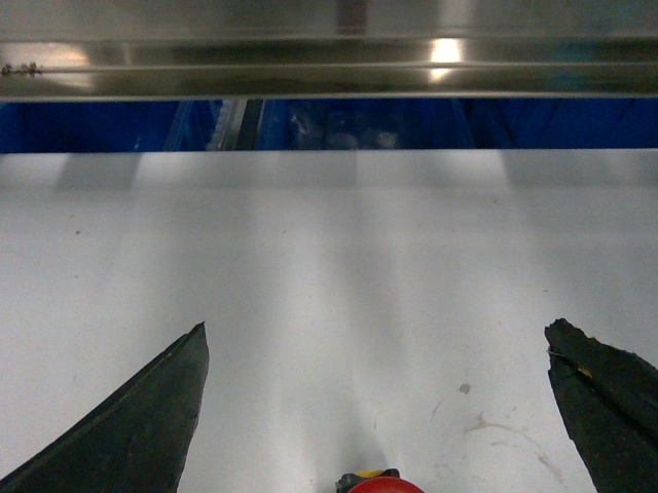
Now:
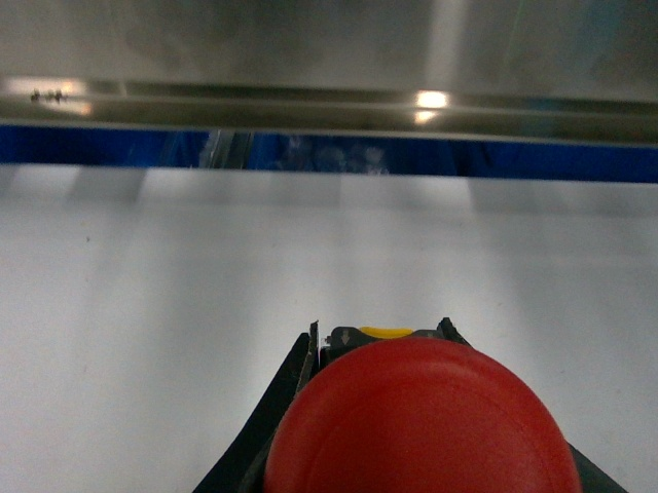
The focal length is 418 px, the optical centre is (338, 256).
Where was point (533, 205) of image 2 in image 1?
[577, 177]
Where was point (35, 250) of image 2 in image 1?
[21, 246]
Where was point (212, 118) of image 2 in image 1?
[206, 84]
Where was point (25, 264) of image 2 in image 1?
[9, 262]
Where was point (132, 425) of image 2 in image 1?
hidden
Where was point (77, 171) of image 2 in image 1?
[66, 158]
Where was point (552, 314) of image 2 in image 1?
[609, 300]
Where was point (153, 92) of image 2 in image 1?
[137, 57]
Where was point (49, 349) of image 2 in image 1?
[36, 357]
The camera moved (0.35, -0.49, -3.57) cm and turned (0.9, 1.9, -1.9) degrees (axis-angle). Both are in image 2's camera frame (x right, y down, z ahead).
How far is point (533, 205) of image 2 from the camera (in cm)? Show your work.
In image 1: (577, 177)
Lens distortion: small
With the camera's turn undone = (577, 177) rotated by (-0.9, -1.9, 1.9) degrees = (561, 193)
Shift in x = 561 - 533 = 28 px
Pixels from centre = 561 - 338 = 223 px
Depth = (focal length * move right - pixels from centre * move ahead) / shift = (418 * 0.35 - 223 * (-3.57)) / 28 = (146.3 - (-796.11)) / 28 = 942.41 / 28 = 33.7 cm
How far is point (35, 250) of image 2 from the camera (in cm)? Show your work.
In image 1: (21, 246)
Lens distortion: small
With the camera's turn undone = (21, 246) rotated by (-0.9, -1.9, 1.9) degrees = (-1, 241)
Shift in x = -1 - 35 = -36 px
Pixels from centre = -1 - 338 = -339 px
Depth = (focal length * move right - pixels from centre * move ahead) / shift = (418 * 0.35 - (-339) * (-3.57)) / (-36) = (146.3 - 1210.23) / (-36) = -1063.93 / (-36) = 29.6 cm
